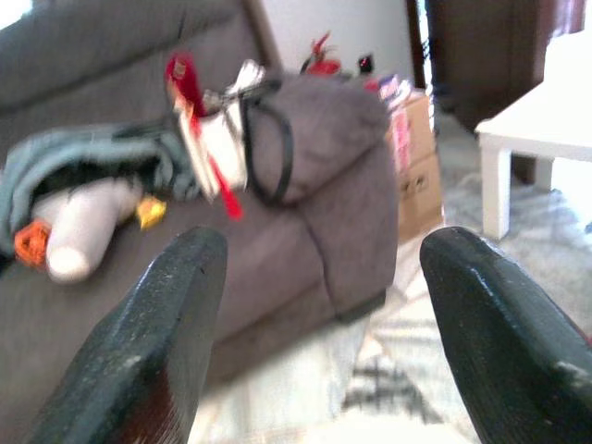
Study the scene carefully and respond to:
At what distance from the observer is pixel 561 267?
977 millimetres

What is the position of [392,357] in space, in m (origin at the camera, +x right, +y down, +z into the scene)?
(0.227, 0.328, 0.907)

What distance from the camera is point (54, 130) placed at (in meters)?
1.023

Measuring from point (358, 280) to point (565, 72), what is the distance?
2.800ft

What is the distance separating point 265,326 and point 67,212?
0.466 meters

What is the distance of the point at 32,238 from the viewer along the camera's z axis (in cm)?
77.3

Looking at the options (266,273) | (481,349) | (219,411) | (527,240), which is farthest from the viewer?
(527,240)

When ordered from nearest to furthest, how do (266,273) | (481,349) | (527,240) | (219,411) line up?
(481,349) < (266,273) < (219,411) < (527,240)

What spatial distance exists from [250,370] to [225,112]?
65.1cm

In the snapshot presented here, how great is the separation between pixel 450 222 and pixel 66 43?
1234 mm

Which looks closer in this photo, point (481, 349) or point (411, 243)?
point (481, 349)

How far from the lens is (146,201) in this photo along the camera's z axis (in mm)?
834

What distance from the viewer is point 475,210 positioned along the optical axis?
1.244m

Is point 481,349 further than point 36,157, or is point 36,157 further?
point 36,157

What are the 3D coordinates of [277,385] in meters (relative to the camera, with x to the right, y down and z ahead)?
(-0.051, 0.405, 0.931)

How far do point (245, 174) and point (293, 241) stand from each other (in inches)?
7.69

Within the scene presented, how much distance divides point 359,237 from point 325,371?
1.141ft

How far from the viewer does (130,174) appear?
33.38 inches

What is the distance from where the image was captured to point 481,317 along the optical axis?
0.231ft

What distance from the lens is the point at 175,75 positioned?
57.3 cm

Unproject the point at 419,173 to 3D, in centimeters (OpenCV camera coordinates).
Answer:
(35.8, -14.2, 111.6)

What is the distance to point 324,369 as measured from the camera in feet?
3.055

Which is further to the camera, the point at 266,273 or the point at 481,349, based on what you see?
the point at 266,273
